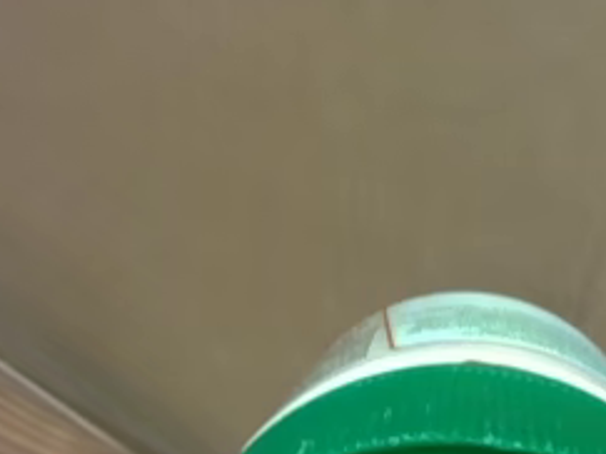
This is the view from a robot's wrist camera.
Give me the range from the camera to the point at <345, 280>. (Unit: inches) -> Roughly 12.7 in.
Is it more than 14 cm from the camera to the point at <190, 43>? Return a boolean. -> True
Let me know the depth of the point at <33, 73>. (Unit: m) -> Roughly 0.385 m.
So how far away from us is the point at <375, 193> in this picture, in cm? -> Roughly 29.1 cm.
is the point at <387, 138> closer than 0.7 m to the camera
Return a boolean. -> True
